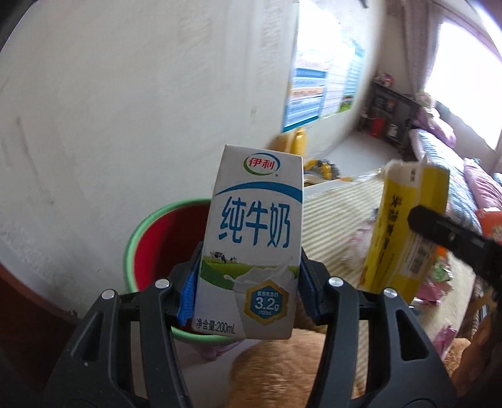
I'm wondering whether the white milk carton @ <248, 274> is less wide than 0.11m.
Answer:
yes
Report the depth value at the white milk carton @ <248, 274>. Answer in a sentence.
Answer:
I'd say 0.091m.
